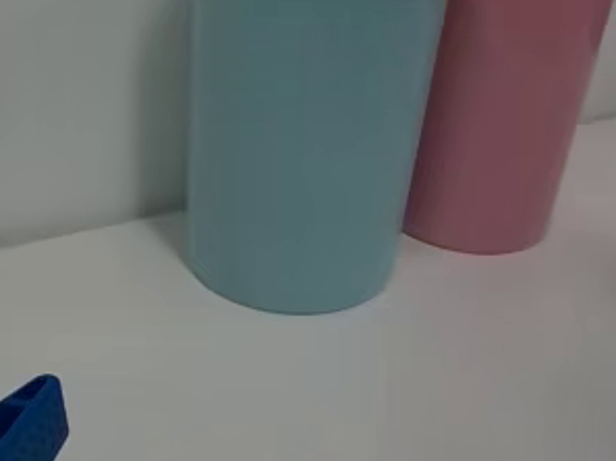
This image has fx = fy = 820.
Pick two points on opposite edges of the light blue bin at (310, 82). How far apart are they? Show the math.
Real size ≈ 13.9 cm
Edge pixels: (192, 104), (418, 134)
Apparent size = √((418 − 192)² + (134 − 104)²) = 228 px
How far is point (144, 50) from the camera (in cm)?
55.2
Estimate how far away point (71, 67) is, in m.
0.526
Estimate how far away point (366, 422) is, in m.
0.433
